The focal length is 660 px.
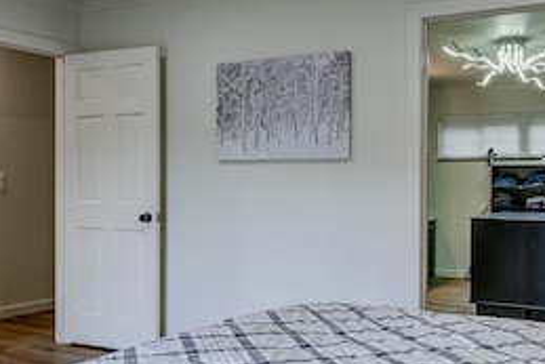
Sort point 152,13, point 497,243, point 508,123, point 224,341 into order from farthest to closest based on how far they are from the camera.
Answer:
point 508,123 > point 497,243 > point 152,13 > point 224,341

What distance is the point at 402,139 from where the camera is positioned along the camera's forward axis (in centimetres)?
358

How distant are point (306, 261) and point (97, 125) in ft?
5.77

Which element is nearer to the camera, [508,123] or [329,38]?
[329,38]

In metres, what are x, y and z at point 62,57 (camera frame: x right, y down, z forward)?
(-1.47, -0.87, 4.65)

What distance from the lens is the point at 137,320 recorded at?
14.2ft

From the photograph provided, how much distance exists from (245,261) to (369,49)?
148 centimetres

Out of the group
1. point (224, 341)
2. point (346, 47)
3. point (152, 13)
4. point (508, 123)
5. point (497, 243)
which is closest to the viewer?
point (224, 341)

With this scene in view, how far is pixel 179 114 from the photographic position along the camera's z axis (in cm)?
433

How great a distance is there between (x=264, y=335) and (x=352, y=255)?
1790 mm

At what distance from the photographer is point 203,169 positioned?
13.9 ft

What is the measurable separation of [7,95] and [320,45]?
311cm

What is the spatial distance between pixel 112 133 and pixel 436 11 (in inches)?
88.3

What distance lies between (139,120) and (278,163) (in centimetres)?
102

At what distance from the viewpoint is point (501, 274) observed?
5363mm

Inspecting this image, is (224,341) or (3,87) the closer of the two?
(224,341)

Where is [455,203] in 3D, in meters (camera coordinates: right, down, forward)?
(2.23, 0.26, 7.95)

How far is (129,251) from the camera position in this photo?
4.38 m

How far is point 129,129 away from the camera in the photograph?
173 inches

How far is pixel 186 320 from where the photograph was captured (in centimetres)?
427

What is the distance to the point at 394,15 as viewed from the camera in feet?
11.9

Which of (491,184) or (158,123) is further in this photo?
(491,184)

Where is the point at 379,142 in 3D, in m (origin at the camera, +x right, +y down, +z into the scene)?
(0.60, -0.22, 3.66)
